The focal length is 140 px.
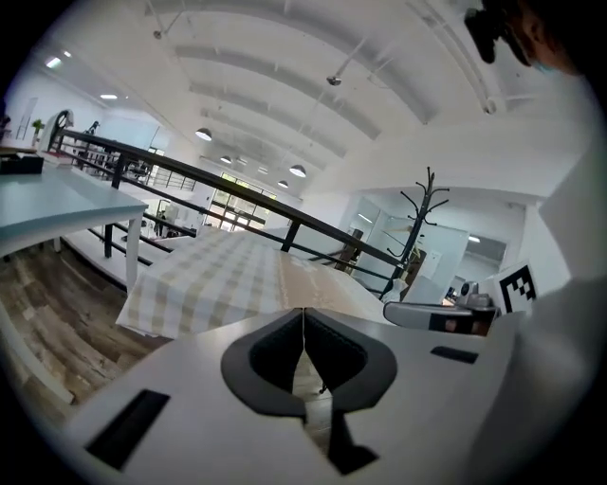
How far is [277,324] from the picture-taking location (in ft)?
0.267

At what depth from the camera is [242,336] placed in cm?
6.6

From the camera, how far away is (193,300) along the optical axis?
0.286m

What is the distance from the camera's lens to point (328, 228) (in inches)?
40.09

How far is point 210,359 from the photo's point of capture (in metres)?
0.046

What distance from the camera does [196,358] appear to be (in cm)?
4.4

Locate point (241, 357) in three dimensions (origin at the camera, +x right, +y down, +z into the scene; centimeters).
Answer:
(-2.7, 5.1, 5.0)

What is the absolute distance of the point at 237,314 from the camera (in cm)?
32.1

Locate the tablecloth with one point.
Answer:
(228, 276)

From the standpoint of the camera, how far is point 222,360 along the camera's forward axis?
0.153ft

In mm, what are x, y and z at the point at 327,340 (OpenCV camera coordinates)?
(15, 62, 78)
